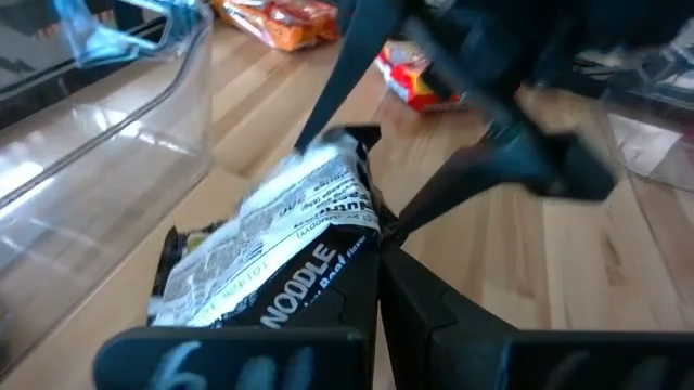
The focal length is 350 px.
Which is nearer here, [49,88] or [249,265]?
[249,265]

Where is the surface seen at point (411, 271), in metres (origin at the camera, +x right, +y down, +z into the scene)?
(0.015, 0.017, 0.083)

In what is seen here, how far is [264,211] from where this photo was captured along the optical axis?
0.469 ft

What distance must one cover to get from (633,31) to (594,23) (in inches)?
0.58

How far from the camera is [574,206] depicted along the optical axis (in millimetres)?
296

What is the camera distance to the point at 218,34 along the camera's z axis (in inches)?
16.67

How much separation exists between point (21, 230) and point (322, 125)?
0.644ft

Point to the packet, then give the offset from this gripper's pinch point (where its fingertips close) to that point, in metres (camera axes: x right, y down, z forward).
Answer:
(275, 244), offset (-0.035, -0.003, 0.009)

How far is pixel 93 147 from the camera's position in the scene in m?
0.26

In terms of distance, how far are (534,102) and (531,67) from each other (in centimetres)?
30.6

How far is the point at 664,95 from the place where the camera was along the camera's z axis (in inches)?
17.70

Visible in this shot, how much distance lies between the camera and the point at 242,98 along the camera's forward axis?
336 millimetres

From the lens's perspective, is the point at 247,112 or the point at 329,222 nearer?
the point at 329,222

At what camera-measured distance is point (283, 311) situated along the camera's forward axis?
0.322ft

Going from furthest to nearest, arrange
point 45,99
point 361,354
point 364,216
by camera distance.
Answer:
1. point 45,99
2. point 364,216
3. point 361,354

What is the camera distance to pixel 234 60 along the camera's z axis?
38.5cm

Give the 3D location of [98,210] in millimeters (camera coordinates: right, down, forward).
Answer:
(-161, 8, 223)

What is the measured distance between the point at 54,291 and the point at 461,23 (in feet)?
0.80
